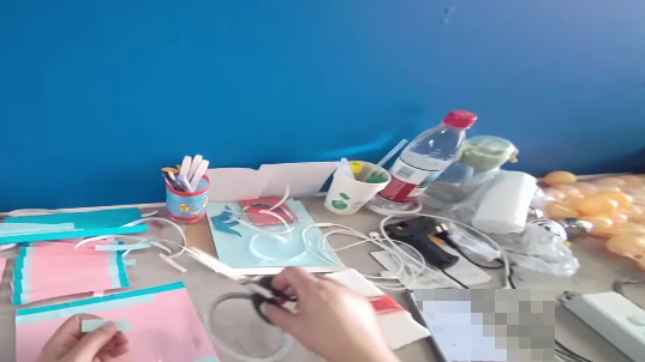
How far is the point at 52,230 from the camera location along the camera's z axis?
1.466 ft

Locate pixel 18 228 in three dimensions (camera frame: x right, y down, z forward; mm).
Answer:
(-412, 92, 424)

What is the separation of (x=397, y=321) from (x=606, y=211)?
1.523 feet

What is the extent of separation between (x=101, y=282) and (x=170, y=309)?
9.8cm

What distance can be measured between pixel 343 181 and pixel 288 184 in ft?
0.260

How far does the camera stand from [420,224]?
27.26 inches

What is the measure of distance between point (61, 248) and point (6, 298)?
0.353 ft

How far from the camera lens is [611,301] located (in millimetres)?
661

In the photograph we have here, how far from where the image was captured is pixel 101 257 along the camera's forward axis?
44.2 cm

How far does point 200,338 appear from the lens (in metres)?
0.410

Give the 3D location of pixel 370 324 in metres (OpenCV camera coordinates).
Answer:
(0.037, 0.169, 0.382)

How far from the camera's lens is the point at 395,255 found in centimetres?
63.4

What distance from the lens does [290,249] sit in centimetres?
57.8

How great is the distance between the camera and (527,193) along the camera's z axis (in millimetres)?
753

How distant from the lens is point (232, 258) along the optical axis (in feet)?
1.726

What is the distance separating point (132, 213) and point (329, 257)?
0.990ft

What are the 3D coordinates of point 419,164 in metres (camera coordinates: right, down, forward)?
(0.125, -0.031, 0.665)
